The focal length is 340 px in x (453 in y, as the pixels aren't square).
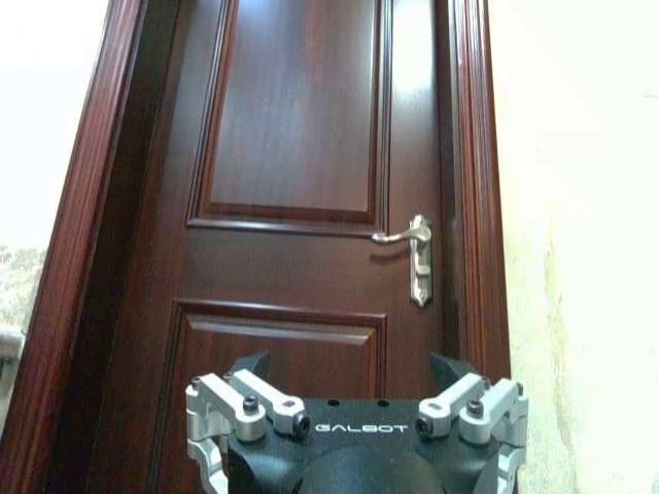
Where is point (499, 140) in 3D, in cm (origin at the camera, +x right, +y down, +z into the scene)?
(32.5, -16.0, 65.8)

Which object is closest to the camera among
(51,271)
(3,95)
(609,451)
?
(609,451)

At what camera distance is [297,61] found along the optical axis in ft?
2.77

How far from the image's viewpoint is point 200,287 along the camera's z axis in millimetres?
716

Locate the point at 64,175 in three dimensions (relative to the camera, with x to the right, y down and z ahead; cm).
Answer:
(-56.1, -11.4, 68.7)

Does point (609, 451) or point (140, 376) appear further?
point (140, 376)

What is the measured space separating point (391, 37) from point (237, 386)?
2.795ft

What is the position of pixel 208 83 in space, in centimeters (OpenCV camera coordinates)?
(-31.7, -31.0, 83.5)

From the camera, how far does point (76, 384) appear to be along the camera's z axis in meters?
0.61

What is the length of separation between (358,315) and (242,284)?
0.25m

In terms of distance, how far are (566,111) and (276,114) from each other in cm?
62.4

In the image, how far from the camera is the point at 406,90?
31.94 inches

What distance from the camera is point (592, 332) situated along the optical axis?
565 mm

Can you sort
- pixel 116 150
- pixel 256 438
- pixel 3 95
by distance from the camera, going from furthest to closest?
pixel 3 95 > pixel 116 150 > pixel 256 438

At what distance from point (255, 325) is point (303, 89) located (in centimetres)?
44.4

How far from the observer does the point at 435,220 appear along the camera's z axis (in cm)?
72.7

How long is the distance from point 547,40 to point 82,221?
98.3cm

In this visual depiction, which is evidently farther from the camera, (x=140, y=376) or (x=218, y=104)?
(x=218, y=104)

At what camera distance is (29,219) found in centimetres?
66.4

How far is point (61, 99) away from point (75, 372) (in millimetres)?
455

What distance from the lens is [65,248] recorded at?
2.054 ft

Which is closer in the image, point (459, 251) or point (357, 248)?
point (459, 251)

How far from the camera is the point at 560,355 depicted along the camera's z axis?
559 mm
